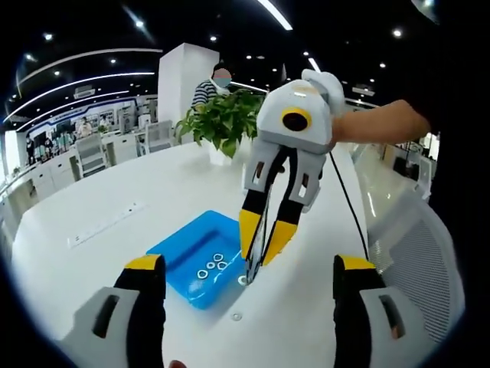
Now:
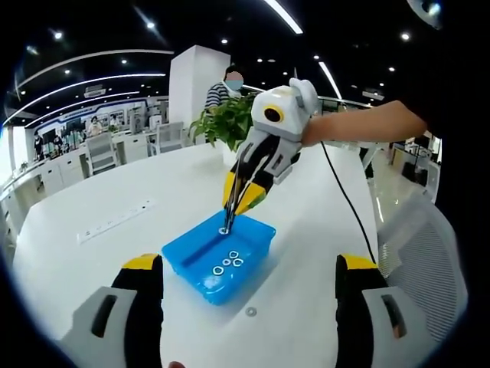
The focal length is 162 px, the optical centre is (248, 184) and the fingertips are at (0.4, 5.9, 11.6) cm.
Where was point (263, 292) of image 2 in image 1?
[250, 295]
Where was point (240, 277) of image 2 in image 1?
[223, 280]
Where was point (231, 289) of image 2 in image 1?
[215, 293]
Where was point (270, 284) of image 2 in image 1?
[256, 286]
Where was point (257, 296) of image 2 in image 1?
[242, 299]
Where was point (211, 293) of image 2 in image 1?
[194, 298]
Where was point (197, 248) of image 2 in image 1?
[182, 251]
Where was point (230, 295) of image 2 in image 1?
[214, 299]
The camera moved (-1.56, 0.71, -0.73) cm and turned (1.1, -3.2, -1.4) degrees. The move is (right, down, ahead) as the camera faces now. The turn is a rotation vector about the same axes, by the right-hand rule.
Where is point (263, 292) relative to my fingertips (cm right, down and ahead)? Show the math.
Same point in image 1: (250, 295)
Lens distortion: too large to triangulate
Depth ~ 21.3 cm
Right of the camera ~ 2.5 cm
Down from the camera ~ 16.9 cm
Offset = (right, down, depth) - fingertips = (2.5, 16.9, 21.3) - (0.4, 5.9, 11.6) = (2.1, 11.0, 9.7) cm
Would closing now pinch that exact spot? no
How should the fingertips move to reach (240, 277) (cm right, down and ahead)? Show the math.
Same point in image 1: (223, 280)
Lens distortion: too large to triangulate
Depth ~ 21.2 cm
Right of the camera ~ -1.2 cm
Down from the camera ~ 13.7 cm
Offset = (right, down, depth) - fingertips = (-1.2, 13.7, 21.2) - (0.4, 5.9, 11.6) = (-1.6, 7.8, 9.6) cm
Would closing now pinch that exact spot? no
